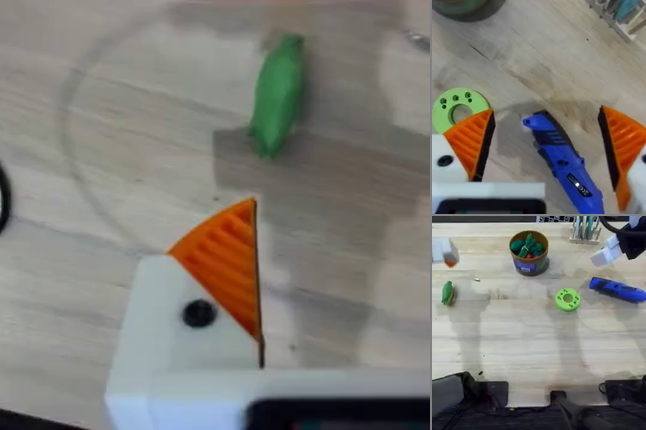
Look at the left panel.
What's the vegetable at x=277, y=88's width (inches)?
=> 1.5in
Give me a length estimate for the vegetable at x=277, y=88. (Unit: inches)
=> 3.8in
